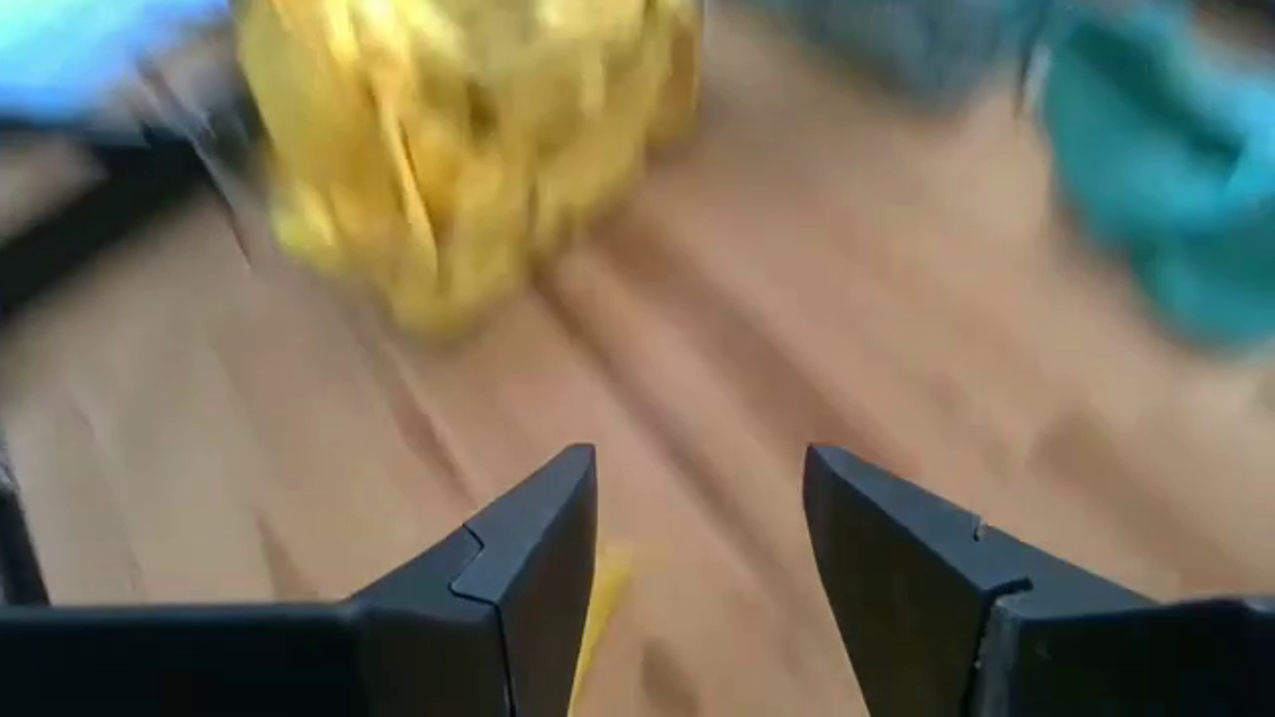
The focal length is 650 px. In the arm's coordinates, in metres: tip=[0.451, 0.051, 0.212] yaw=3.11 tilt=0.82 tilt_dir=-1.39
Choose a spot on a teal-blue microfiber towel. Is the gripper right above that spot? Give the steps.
Teal-blue microfiber towel: at (1158, 118)
Going straight down, the gripper lands at: (775, 592)
Offset right in the picture ~ 0.224 m
Offset up in the picture ~ 0.238 m
Picture right, in the arm's axes = (cos(yaw), sin(yaw)) = (cos(3.11), sin(3.11)) = (-1.000, 0.032)
Picture up, in the arm's axes = (-sin(yaw), cos(yaw)) = (-0.032, -1.000)
Move = offset right * picture right + offset up * picture up = 0.224 * (-1.000, 0.032) + 0.238 * (-0.032, -1.000) = (-0.232, -0.231) m
Target = tip + move = (0.451, 0.051) + (-0.232, -0.231) = (0.219, -0.180) m
Length of the move = sqrt((-0.232)**2 + (-0.231)**2) = 0.327 m
Lined up (within 0.02 m)? 0.327 >= 0.02, so no
